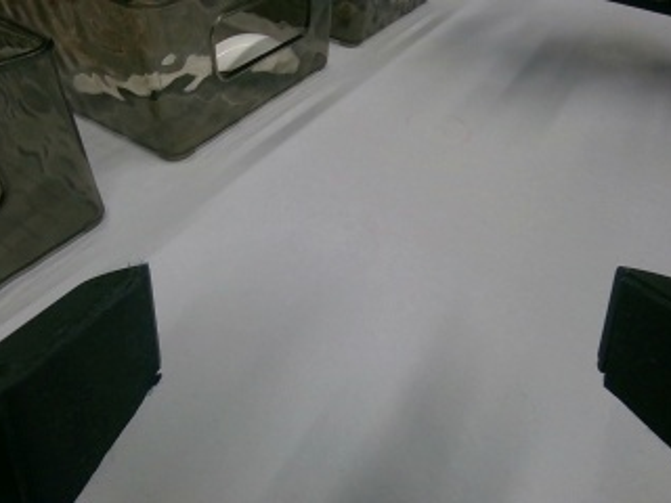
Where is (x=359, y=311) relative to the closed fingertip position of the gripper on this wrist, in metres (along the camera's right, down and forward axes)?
(0.000, 0.017, 0.071)

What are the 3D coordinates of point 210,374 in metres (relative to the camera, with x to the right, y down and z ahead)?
(-0.044, 0.043, 0.161)

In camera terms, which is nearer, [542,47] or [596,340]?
[596,340]

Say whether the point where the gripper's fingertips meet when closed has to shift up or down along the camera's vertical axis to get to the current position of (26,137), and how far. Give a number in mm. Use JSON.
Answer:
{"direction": "up", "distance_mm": 47}

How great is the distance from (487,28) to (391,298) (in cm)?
32.2

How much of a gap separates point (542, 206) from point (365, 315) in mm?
123

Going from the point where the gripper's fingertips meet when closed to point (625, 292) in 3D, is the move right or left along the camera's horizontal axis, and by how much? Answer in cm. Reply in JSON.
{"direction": "right", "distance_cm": 4.0}

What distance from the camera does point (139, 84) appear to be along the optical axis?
209mm

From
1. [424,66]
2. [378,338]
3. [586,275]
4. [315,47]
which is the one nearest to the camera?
[378,338]

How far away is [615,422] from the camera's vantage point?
0.162 meters

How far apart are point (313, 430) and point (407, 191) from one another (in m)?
0.134

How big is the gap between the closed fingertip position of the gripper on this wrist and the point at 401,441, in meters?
0.068

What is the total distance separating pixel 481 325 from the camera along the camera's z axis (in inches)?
7.30

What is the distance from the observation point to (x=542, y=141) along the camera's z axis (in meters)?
0.284

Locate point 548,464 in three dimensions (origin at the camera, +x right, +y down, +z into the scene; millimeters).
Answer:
(71, 71, 150)

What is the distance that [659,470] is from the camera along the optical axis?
0.499 feet

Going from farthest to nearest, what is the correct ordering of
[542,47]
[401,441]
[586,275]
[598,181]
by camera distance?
[542,47] > [598,181] > [586,275] > [401,441]

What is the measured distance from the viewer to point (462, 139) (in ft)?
0.908

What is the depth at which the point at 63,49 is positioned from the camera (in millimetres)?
223

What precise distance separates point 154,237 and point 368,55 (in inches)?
8.85

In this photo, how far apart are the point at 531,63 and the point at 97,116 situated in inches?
12.42

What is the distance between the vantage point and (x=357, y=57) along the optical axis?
0.338 meters

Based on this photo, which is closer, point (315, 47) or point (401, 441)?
point (401, 441)

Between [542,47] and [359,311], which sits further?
[542,47]

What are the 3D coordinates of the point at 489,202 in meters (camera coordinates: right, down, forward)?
(0.081, -0.026, 0.239)

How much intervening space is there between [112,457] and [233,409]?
3.8 centimetres

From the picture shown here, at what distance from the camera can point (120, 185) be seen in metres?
0.221
